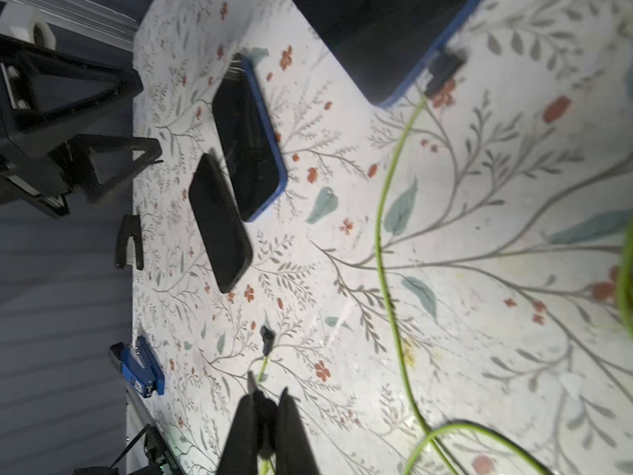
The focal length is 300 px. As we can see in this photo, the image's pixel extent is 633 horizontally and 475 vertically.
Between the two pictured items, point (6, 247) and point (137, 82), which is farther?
point (6, 247)

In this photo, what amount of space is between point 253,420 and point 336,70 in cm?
21.0

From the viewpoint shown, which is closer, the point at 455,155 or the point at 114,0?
the point at 455,155

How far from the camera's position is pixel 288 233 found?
0.251 metres

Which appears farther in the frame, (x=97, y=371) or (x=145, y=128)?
(x=97, y=371)

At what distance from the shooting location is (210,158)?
1.103ft

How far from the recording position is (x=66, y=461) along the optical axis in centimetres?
58.1

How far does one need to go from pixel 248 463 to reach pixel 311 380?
7.20 inches

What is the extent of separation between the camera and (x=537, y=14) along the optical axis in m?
0.142

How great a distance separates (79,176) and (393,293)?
0.253 meters

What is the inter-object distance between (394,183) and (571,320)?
9.6 centimetres

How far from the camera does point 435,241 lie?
0.170 meters

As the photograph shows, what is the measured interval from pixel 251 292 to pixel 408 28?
224mm

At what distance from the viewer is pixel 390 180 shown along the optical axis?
187 mm

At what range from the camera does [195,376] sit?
0.377 metres

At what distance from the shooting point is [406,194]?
18.1 centimetres

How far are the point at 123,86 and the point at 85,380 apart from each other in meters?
0.696

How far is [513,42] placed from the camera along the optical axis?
0.485 ft

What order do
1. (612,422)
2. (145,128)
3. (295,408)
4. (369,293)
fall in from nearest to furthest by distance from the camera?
(295,408) < (612,422) < (369,293) < (145,128)

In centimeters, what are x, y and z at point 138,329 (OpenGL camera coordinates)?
(-36.8, -17.7, -56.9)

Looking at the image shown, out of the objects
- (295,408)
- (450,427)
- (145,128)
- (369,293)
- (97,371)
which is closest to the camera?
(295,408)

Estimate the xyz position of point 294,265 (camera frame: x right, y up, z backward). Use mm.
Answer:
(-20, -21, -247)

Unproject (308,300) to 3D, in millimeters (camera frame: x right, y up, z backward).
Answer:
(-7, -45, -234)
